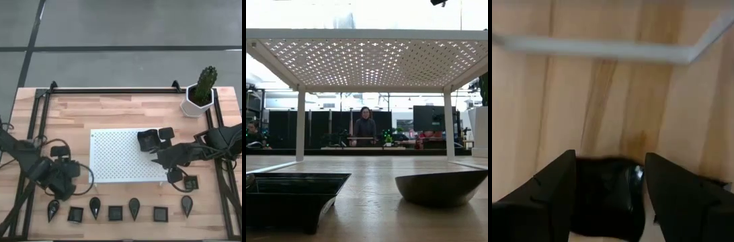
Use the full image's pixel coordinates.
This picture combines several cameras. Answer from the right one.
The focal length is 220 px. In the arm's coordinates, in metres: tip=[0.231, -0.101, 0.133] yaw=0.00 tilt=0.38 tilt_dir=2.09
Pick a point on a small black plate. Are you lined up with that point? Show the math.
Small black plate: pixel (604, 197)
Spot straight below the gripper: (625, 137)
Offset right in the picture ≈ -0.023 m
Offset up in the picture ≈ -0.065 m
Picture right, in the arm's axes = (cos(yaw), sin(yaw)) = (cos(0.00), sin(0.00)) = (1.000, 0.000)
Picture up, in the arm's axes = (-sin(yaw), cos(yaw)) = (0.000, 1.000)
Move = offset right × picture right + offset up × picture up = -0.023 × (1.000, 0.000) + (-0.065) × (0.000, 1.000) = (-0.023, -0.065) m
Target = tip + move = (0.231, -0.101) + (-0.023, -0.065) = (0.208, -0.166) m
Length of the move = √((-0.023)² + (-0.065)²) = 0.069 m
Lined up (within 0.02 m)? 0.069 ≥ 0.02, so no
